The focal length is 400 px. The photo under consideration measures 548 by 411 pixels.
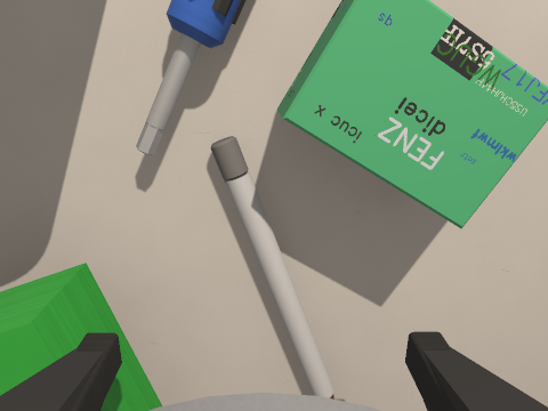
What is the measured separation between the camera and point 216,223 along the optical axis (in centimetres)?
15.7

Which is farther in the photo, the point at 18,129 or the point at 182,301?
the point at 182,301

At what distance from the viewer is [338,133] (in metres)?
0.112

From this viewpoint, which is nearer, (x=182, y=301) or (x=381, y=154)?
(x=381, y=154)

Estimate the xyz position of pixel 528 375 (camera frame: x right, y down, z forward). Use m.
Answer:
(0.115, 0.077, 0.185)

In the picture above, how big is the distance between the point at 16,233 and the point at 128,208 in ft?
0.150

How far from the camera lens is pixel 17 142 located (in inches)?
5.67

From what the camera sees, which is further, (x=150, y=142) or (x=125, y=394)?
(x=125, y=394)

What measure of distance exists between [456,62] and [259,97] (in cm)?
6.4

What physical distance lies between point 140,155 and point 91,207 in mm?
29

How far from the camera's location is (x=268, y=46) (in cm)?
13.8

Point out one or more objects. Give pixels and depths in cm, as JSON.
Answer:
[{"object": "pen", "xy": [272, 263], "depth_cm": 15.2}, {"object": "box", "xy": [418, 102], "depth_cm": 11.0}]

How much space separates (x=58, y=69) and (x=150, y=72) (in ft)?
0.103

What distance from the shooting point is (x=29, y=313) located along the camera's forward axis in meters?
0.127

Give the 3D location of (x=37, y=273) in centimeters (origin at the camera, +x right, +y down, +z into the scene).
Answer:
(-9.6, 2.7, 16.0)

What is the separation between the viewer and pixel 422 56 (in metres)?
0.107

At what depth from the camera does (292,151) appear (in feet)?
0.490

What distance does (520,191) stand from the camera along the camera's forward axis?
0.518 feet
